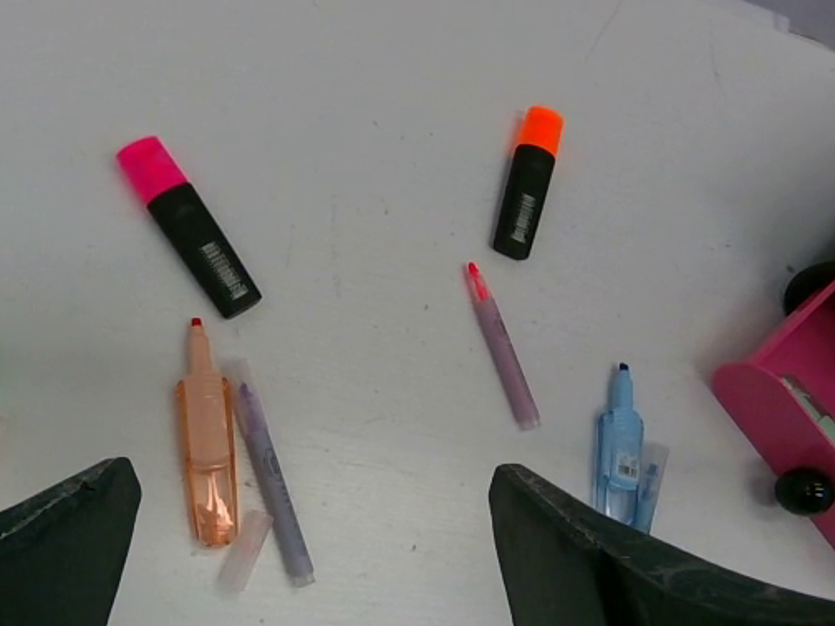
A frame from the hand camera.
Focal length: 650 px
Q1. What's the approach distance from the fingertips to the blue pen @ (620, 429) in mm? Digits only.
A1. 151

Q2. What's the approach distance from the fingertips to the orange pen @ (204, 404) in mm? Digits only.
A2. 122

Q3. right shift needed to reach the blue pen @ (620, 429)? (Y/N)
A3. Y

Q4. The orange pen @ (204, 404) - right of the hand or not? (Y/N)
A4. N

